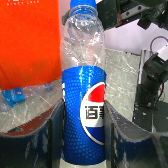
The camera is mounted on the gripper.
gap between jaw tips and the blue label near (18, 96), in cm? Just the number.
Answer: 41.2
